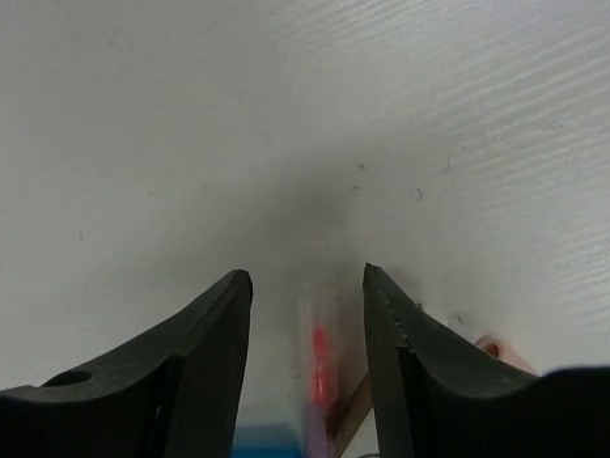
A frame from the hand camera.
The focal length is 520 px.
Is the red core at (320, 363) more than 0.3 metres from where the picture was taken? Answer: no
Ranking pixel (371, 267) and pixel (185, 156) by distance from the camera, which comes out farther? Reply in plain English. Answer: Pixel (185, 156) is further.
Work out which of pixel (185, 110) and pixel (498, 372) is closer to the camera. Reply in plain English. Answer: Pixel (498, 372) is closer.
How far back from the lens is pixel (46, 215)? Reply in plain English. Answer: I'd say 0.181 metres.
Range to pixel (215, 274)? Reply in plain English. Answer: 0.177 metres from the camera.
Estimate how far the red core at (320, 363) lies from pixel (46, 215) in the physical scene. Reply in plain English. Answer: Straight line: 0.107 metres.
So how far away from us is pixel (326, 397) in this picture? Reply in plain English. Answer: Pixel (326, 397) sits about 0.179 metres away.
